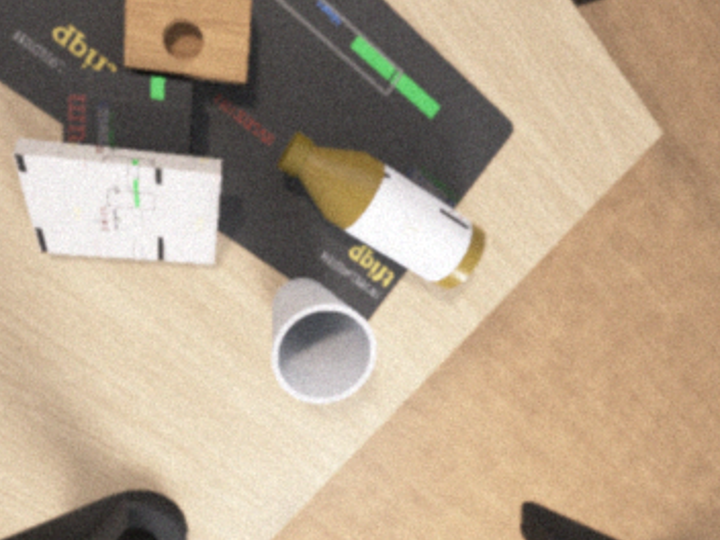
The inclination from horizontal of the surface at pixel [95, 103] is 0 degrees.
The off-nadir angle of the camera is 20 degrees.
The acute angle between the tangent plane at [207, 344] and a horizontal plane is 0 degrees.
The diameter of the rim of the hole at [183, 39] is 2.7 centimeters.
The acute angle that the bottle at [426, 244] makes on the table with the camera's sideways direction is 33 degrees.
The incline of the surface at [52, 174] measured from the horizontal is 37 degrees.
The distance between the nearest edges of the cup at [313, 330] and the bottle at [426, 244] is 4.7 centimeters.
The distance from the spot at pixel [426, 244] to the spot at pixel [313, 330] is 12.4 centimeters.
